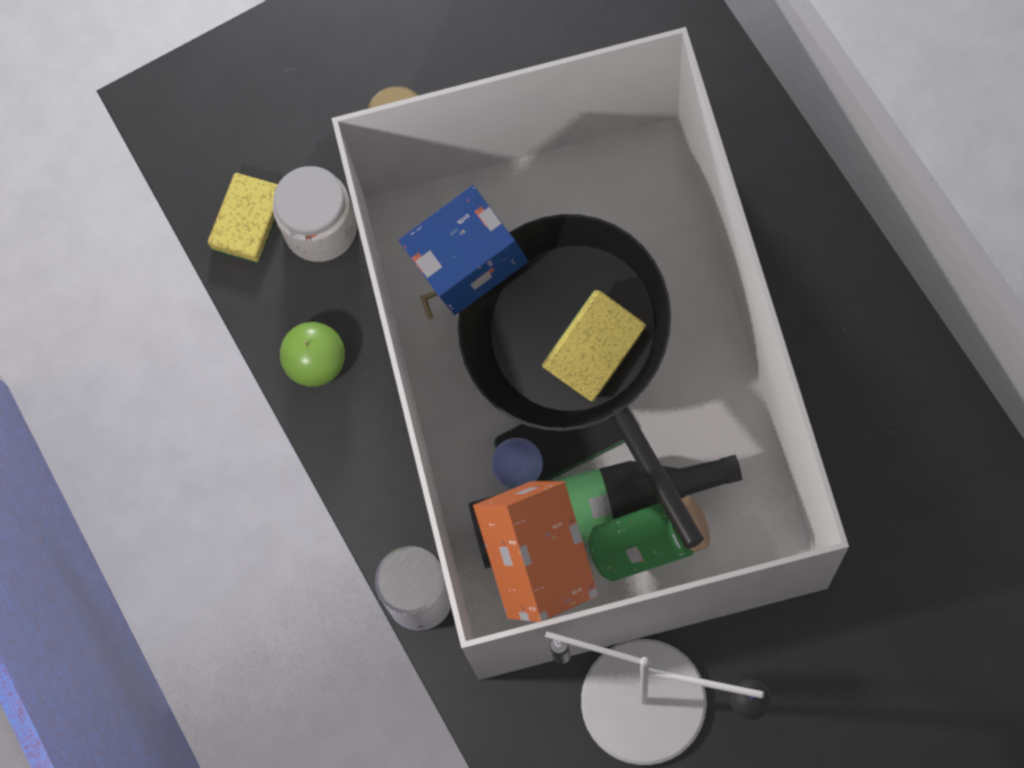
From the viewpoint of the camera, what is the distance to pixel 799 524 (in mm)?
2132

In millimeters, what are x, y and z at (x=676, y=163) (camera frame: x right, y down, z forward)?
(196, -263, 2269)

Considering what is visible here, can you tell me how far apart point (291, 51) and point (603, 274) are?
1.736ft

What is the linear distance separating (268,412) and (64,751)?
1.005m

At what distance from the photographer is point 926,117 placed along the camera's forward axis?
3.009 m

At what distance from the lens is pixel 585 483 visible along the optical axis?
2087 mm

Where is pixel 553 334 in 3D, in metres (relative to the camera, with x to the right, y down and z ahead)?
(0.046, -0.055, 2.116)

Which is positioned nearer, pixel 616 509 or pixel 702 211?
pixel 616 509

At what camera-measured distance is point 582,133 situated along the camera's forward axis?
89.05 inches

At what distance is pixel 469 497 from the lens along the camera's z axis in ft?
7.101

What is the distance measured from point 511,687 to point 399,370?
38.2cm

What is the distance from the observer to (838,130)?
7.178ft

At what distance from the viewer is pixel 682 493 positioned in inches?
82.71

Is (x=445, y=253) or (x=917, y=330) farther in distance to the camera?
(x=917, y=330)

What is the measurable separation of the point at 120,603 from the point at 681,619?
111.2cm

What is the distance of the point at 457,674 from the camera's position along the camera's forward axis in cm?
210.9

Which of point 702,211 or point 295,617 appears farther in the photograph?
point 295,617

